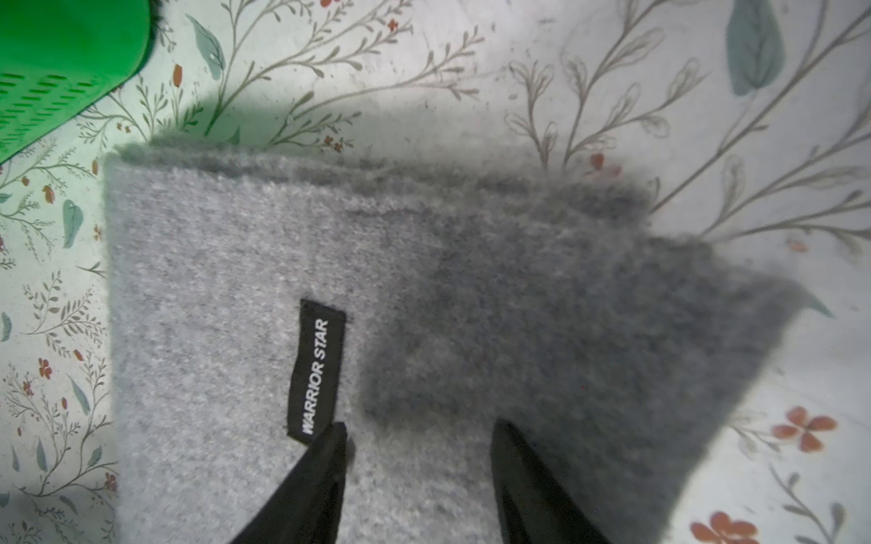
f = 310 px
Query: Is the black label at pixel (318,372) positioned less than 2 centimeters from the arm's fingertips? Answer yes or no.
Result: no
